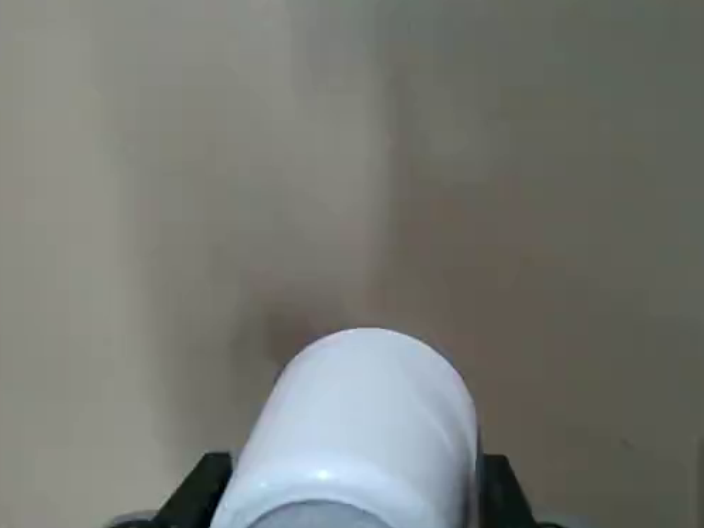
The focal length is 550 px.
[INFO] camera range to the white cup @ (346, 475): 4.2 in.
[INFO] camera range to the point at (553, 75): 6.8 in.
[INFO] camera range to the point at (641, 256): 6.8 in.
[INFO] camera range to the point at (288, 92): 7.3 in.
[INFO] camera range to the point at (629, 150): 6.7 in.
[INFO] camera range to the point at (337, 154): 7.3 in.
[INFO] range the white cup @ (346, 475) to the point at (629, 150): 5.4 in.
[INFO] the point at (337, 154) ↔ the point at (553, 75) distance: 2.9 in.
